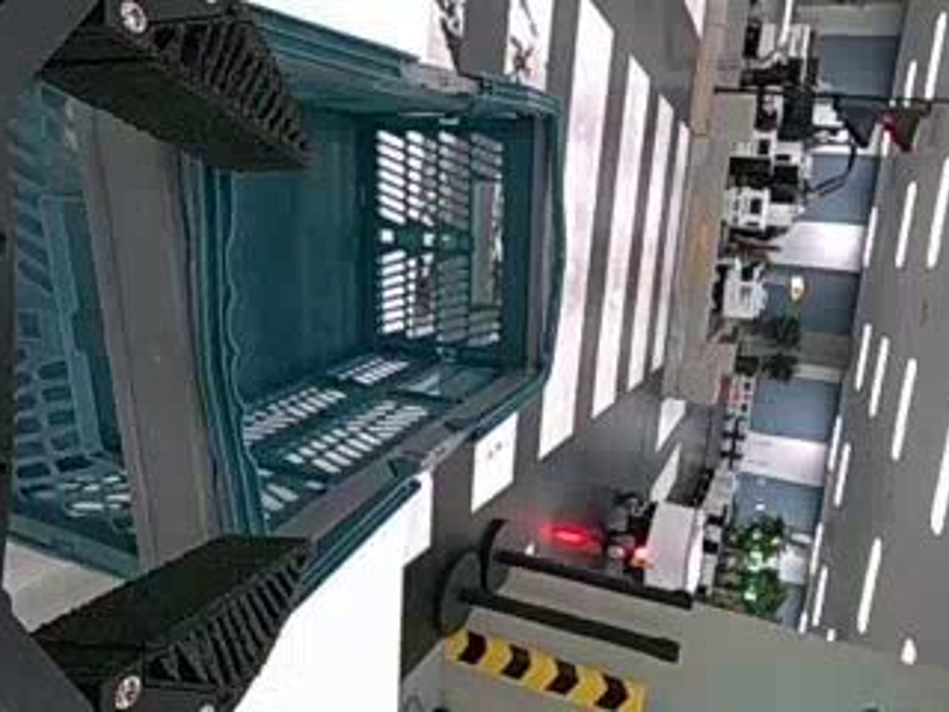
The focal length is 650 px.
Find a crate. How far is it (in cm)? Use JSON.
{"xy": [378, 259], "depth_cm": 49.1}
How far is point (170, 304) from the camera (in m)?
0.18
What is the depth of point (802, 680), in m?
2.50
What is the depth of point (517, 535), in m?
3.15
